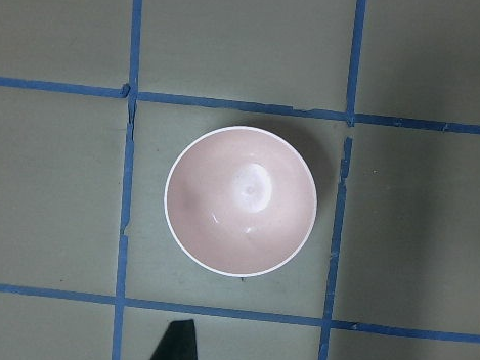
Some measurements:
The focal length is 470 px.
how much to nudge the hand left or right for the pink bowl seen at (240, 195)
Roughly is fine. It's 8 centimetres left.
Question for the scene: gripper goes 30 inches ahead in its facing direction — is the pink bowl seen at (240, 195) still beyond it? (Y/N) N
